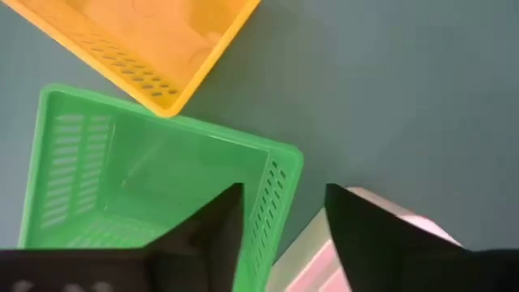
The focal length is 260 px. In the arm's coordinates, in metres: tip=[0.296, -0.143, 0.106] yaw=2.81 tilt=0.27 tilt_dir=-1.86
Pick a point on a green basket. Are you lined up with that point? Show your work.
Green basket: pixel (154, 191)
Spot straight below the gripper: (277, 165)
Error right in the picture ≈ -0.103 m
Error up in the picture ≈ -0.025 m
Picture right, in the arm's axes = (cos(yaw), sin(yaw)) = (cos(2.81), sin(2.81)) = (-0.946, 0.326)
Picture up, in the arm's axes = (-sin(yaw), cos(yaw)) = (-0.326, -0.946)
Move = error right * picture right + error up * picture up = -0.103 * (-0.946, 0.326) + (-0.025) * (-0.326, -0.946) = (0.106, -0.010) m
Goal = tip + move = (0.296, -0.143) + (0.106, -0.010) = (0.402, -0.153) m
Distance to move = sqrt(0.106^2 + (-0.010)^2) = 0.106 m
Lined up (within 0.02 m)? 0.106 >= 0.02, so no
